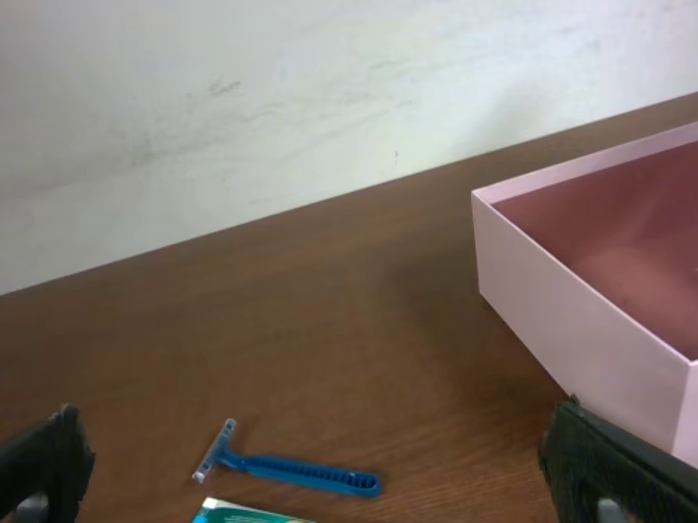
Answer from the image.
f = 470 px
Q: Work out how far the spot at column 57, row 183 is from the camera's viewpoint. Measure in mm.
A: 567 millimeters
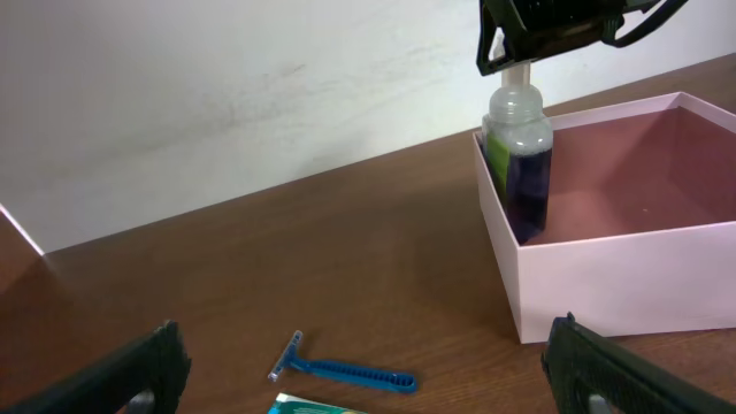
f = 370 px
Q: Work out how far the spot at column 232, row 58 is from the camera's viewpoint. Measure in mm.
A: 539 millimeters
